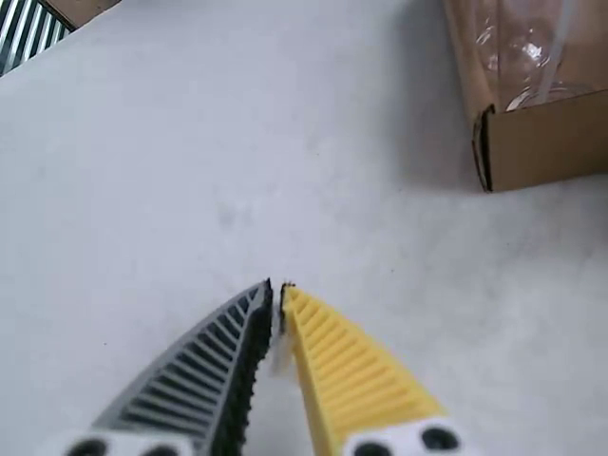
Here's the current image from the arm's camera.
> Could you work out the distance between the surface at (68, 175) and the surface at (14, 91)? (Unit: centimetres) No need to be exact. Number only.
19
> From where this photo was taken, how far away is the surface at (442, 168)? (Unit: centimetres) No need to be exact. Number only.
19
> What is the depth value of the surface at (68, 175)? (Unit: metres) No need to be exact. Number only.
0.31
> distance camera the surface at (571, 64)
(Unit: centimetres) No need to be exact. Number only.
18
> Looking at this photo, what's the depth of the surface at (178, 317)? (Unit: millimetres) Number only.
213
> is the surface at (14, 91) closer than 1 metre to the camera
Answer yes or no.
yes
